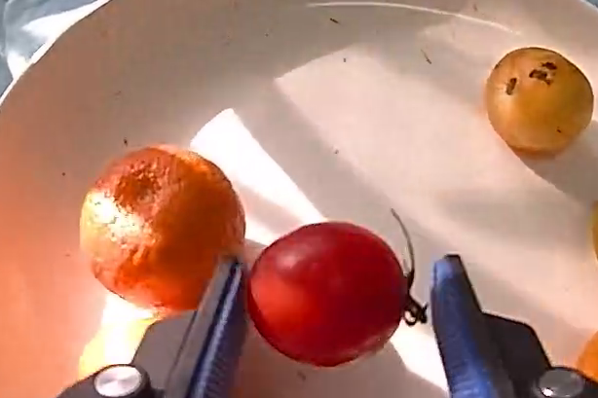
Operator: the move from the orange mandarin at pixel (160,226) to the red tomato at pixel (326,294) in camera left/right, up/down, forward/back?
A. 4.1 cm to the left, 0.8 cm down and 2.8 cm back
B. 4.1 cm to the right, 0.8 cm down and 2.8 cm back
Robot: B. 4.1 cm to the right, 0.8 cm down and 2.8 cm back
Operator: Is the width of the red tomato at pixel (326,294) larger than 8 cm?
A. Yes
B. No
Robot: B. No
